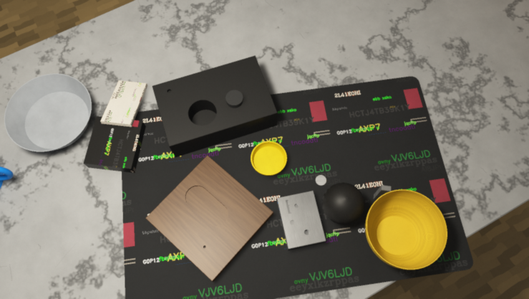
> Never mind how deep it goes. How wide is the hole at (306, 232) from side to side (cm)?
0.9
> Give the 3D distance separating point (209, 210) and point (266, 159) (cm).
13.0
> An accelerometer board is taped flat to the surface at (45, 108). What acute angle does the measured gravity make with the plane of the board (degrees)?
90
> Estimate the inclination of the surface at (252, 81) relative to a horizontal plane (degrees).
0
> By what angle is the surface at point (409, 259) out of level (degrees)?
51
